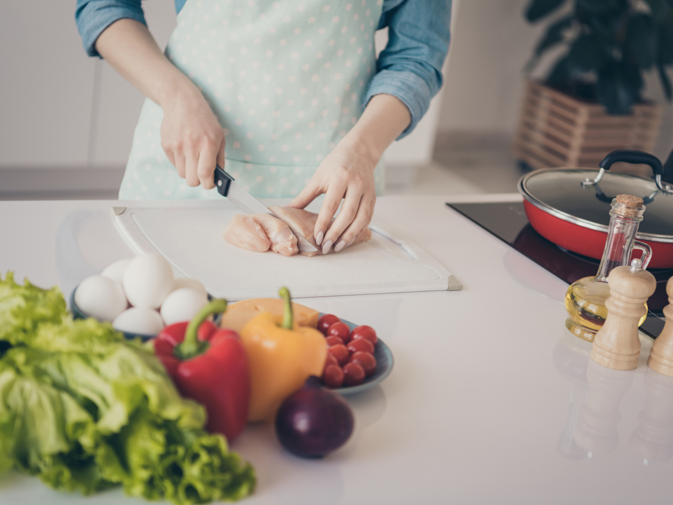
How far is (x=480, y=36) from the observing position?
3766 millimetres

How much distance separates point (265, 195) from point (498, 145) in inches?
124

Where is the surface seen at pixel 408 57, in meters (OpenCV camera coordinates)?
(0.14, -0.37, 1.24)

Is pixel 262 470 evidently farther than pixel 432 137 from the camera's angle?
No

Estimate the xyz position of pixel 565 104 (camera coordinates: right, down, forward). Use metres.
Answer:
(1.20, -0.78, 3.46)

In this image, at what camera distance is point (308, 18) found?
1.14 m

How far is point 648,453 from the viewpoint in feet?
1.95

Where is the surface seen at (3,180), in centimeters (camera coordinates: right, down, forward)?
(-134, -29, 263)

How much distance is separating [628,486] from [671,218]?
1.94 ft

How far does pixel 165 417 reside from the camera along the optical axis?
1.39ft

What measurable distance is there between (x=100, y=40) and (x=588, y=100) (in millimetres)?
2935

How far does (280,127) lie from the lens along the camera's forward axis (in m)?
1.20

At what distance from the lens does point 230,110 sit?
46.4 inches

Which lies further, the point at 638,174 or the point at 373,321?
the point at 638,174

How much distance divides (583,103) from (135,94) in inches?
86.4

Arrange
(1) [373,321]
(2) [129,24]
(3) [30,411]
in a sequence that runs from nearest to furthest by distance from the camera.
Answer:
(3) [30,411], (1) [373,321], (2) [129,24]

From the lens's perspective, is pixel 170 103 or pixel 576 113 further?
pixel 576 113

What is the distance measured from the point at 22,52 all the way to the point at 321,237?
197 centimetres

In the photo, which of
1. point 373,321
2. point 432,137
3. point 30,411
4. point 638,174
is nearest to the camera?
point 30,411

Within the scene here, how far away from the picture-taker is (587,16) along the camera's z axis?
3.40 m

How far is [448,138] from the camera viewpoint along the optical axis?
13.2 ft

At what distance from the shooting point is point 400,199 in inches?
49.6

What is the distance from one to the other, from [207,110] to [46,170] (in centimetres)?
187
